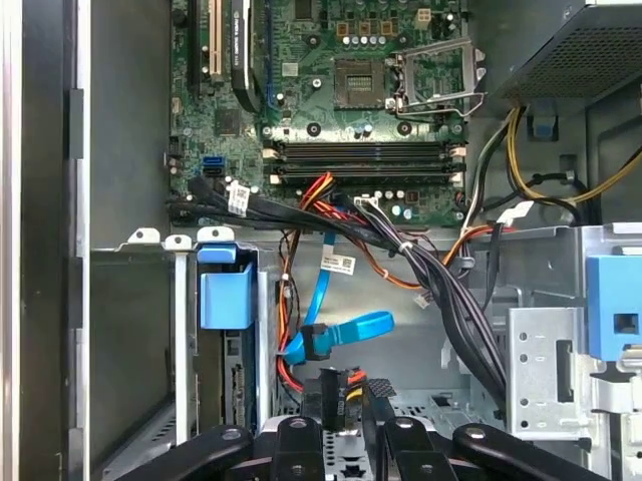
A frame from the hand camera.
[request] which of the spot at pixel (161, 204) and the spot at pixel (107, 229) does the camera see from farther away
[reply] the spot at pixel (161, 204)
[request] Tell me the distance from the camera to the spot at pixel (381, 238).
[reply] 0.274m
[request] What depth does the camera see the spot at pixel (543, 79) at?
[reply] 0.268m
[request] please estimate depth for the spot at pixel (96, 35)
[reply] 0.209m
[request] The spot at pixel (261, 382): more than 0.4m from the lens or not?
[reply] no
